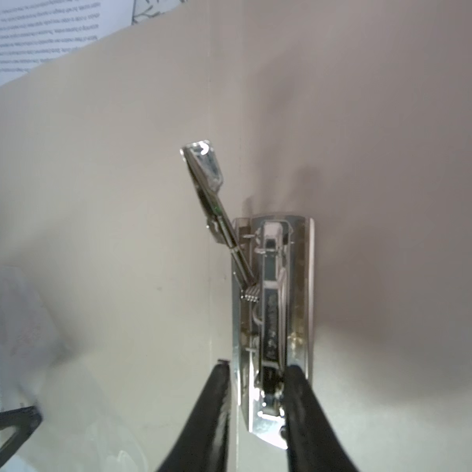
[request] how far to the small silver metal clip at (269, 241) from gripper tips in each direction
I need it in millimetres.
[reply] right 6 millimetres / up 35 millimetres / forward 33 millimetres
